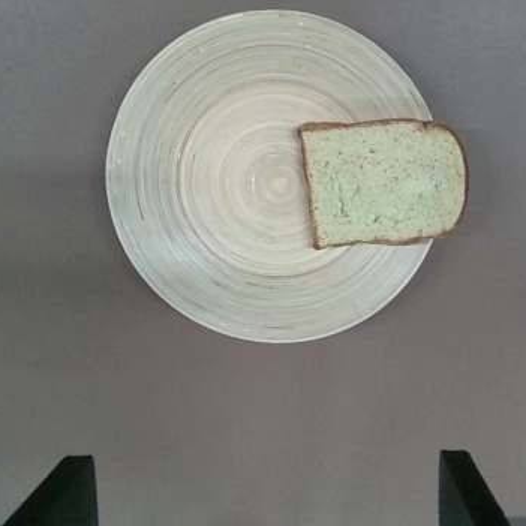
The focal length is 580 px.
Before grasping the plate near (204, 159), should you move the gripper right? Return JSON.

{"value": false}

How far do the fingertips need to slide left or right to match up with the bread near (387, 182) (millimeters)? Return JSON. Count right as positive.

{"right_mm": 80}

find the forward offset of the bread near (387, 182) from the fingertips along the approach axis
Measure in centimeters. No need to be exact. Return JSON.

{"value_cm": 36}

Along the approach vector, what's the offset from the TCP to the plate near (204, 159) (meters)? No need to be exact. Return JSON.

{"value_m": 0.39}

